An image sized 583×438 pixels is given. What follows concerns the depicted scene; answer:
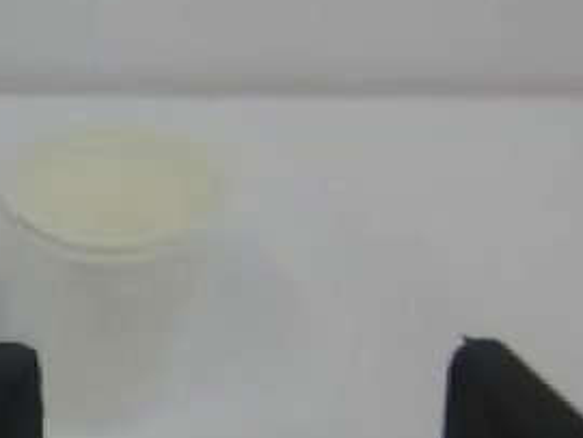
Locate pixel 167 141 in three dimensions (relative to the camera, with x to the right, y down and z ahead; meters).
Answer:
(-0.040, -0.025, 0.339)

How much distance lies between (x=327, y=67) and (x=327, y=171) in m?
0.09

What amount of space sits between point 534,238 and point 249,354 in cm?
16.8

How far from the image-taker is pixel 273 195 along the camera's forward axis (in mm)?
487

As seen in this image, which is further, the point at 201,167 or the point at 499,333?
the point at 499,333

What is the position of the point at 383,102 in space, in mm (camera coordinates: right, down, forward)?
(51, -64, 587)

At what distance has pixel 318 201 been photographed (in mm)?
491

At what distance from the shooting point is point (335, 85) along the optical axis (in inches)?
23.32

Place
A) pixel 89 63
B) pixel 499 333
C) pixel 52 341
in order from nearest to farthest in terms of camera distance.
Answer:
pixel 52 341
pixel 499 333
pixel 89 63

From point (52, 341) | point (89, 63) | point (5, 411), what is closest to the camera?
point (5, 411)

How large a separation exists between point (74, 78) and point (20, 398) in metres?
0.46

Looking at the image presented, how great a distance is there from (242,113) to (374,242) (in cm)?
11.8

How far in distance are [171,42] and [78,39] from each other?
4.9 centimetres

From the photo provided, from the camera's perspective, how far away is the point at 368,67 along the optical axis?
590mm

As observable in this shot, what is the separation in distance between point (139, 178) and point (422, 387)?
0.14 metres

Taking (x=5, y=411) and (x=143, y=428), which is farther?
(x=143, y=428)

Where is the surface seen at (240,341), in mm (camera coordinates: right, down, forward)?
(-19, 46, 400)

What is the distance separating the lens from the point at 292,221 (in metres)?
0.47

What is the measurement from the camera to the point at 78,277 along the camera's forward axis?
0.30 metres

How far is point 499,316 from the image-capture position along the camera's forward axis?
0.44 meters

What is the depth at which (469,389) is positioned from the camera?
11.1cm

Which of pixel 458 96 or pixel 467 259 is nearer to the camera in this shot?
pixel 467 259

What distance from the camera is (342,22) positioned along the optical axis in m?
0.57
